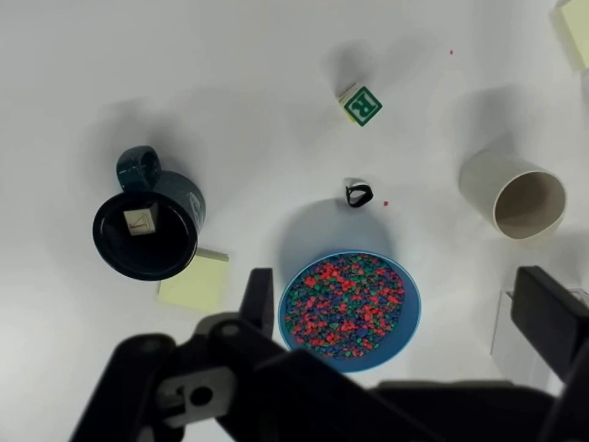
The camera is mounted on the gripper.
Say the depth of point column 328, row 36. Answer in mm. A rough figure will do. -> Around 488 mm
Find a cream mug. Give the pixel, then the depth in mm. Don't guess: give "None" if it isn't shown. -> column 483, row 178, 503 mm
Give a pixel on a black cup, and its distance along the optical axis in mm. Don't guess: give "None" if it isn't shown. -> column 177, row 258, 494 mm
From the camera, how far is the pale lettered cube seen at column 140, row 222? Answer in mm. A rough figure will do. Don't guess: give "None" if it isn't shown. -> Around 517 mm
